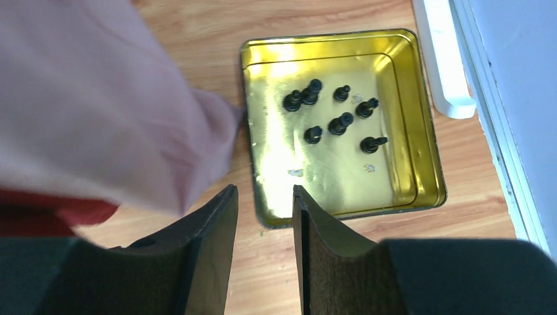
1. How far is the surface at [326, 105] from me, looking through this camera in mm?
304
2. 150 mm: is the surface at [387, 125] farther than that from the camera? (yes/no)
Yes.
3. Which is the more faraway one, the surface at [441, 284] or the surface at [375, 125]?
surface at [375, 125]
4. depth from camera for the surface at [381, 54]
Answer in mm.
313
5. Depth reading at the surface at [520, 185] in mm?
318
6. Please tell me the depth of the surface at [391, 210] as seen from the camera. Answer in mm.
277
